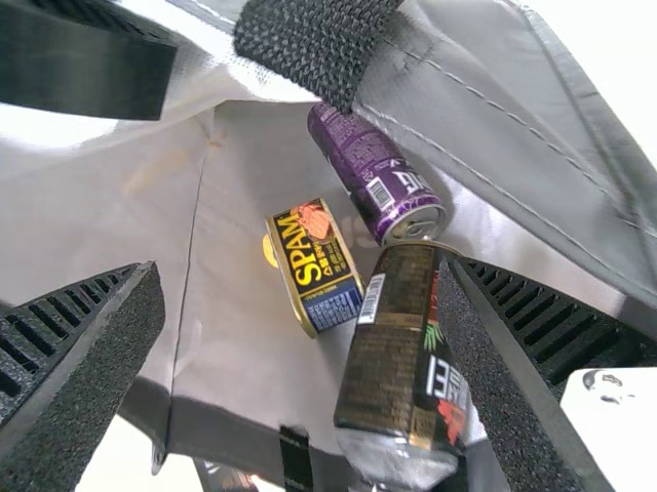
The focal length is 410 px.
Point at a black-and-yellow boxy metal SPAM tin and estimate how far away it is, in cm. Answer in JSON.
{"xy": [312, 265], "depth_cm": 28.1}
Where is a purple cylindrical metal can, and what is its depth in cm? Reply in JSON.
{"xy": [376, 169], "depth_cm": 30.1}
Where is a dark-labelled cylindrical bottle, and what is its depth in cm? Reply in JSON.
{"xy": [394, 358], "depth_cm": 22.2}
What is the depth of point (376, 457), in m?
0.207
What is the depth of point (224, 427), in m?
0.190
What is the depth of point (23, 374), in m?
0.069
